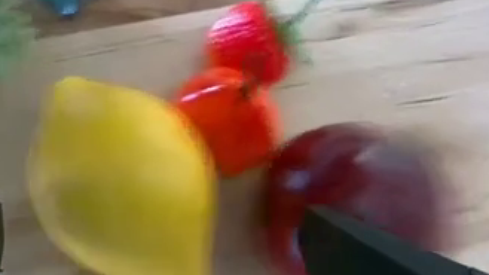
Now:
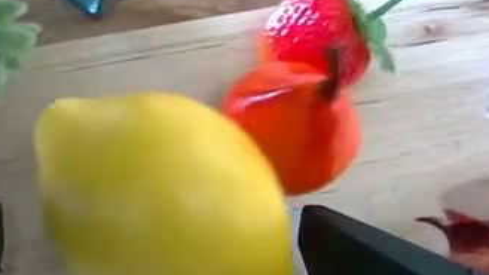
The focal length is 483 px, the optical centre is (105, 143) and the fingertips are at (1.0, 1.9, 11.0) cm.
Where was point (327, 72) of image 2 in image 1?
[252, 74]
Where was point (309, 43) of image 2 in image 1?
[238, 52]
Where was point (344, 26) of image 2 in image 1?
[265, 37]
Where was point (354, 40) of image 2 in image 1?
[274, 47]
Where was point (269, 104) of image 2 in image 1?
[209, 99]
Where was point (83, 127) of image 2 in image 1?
[69, 116]
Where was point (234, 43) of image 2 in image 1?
[184, 39]
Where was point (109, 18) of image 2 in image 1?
[80, 18]
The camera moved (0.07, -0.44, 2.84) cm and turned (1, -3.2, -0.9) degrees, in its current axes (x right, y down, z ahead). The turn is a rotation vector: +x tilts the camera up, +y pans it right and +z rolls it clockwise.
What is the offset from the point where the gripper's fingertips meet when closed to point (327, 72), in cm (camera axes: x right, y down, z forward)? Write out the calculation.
Match in image 1: (252, 74)
Lens distortion: small
Corrected for the turn = (252, 74) rotated by (-1, 3.2, 0.9) degrees = (283, 84)
Shift in x = 283 - 327 = -44 px
Pixels from centre = 283 - 105 = 178 px
Depth = (focal length × move right - pixels from centre × move ahead) / shift = (483 × 0.07 - 178 × 2.84) / (-44) = (33.81 - 505.52) / (-44) = -471.71 / (-44) = 10.7 cm
Right of the camera = (x - centre x) × depth / focal length = (327 - 105) × 10.7 / 483 = 4.9 cm
Down from the camera = (y - centre y) × depth / focal length = (72 - 143) × 10.7 / 483 = -1.6 cm
Offset = (right, down, depth) - fingertips = (4.9, -1.6, 10.7) - (1.0, 1.9, 11.0) = (3.9, -3.5, -0.3) cm
Between the fingers? no
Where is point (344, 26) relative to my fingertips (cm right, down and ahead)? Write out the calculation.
Match in image 1: (265, 37)
Lens distortion: small
Corrected for the turn = (265, 37) rotated by (-1, 3.2, 0.9) degrees = (297, 47)
Shift in x = 297 - 344 = -47 px
Pixels from centre = 297 - 105 = 192 px
Depth = (focal length × move right - pixels from centre × move ahead) / shift = (483 × 0.07 - 192 × 2.84) / (-47) = (33.81 - 545.28) / (-47) = -511.47 / (-47) = 10.9 cm
Right of the camera = (x - centre x) × depth / focal length = (344 - 105) × 10.9 / 483 = 5.4 cm
Down from the camera = (y - centre y) × depth / focal length = (26 - 143) × 10.9 / 483 = -2.6 cm
Offset = (right, down, depth) - fingertips = (5.4, -2.6, 10.9) - (1.0, 1.9, 11.0) = (4.4, -4.5, -0.1) cm
Between the fingers? no
